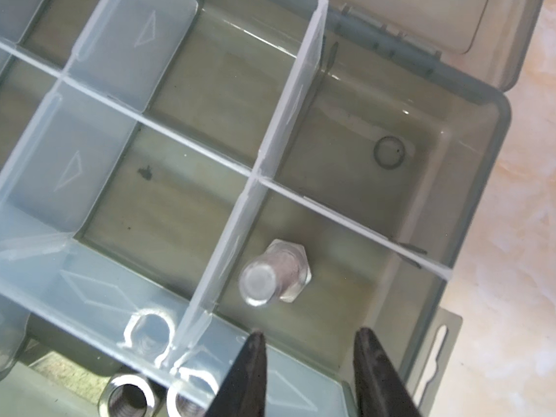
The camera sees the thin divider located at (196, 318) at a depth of 10.8 cm.
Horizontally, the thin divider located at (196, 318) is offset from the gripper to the left.
